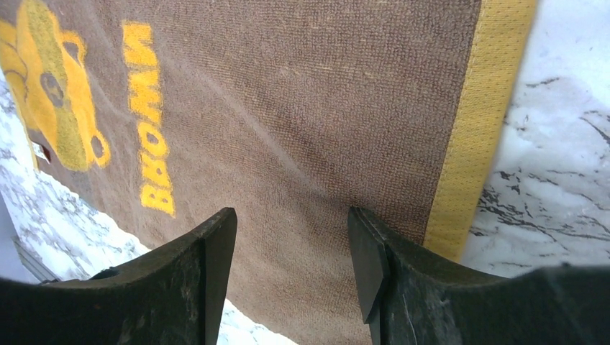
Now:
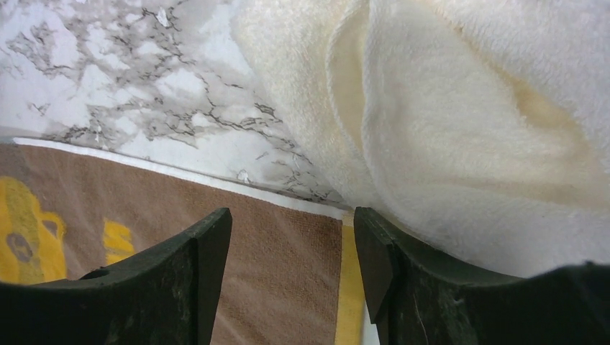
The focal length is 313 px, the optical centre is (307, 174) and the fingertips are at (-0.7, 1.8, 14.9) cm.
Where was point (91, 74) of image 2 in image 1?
out of view
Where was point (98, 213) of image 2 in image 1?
[114, 16]
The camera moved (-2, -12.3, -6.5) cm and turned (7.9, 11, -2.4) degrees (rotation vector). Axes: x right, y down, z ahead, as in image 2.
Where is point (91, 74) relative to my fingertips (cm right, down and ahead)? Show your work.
Match in image 1: out of view, so can't triangulate
Depth by eye ≈ 24.6 cm
Right of the camera ≈ -17.2 cm
Down from the camera ≈ -8.0 cm
From the fingertips = (right, down, depth) - fingertips = (-17.2, -8.0, 24.6) - (-0.7, 1.8, 14.9) = (-16.5, -9.8, 9.7) cm
Between the fingers? no
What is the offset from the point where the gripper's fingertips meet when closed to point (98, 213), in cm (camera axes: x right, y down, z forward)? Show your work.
Match in image 1: (114, 16)
Lens distortion: small
Without the rotation = (114, 16) rotated by (-7.9, -11, 2.4) degrees = (43, 39)
Shift in y = 39 - 213 = -174 px
Pixels from centre = 39 - 174 = -135 px
Depth = (focal length × move down - pixels from centre × move ahead) / shift = (313 × (-12.3) - (-135) × (-6.5)) / (-174) = (-3849.9 - 877.5) / (-174) = -4727.4 / (-174) = 27.2 cm
Right of the camera ≈ -18.4 cm
Down from the camera ≈ 3.4 cm
From the fingertips = (right, down, depth) - fingertips = (-18.4, 3.4, 27.2) - (-0.7, 1.8, 14.9) = (-17.7, 1.6, 12.3) cm
Between the fingers? no
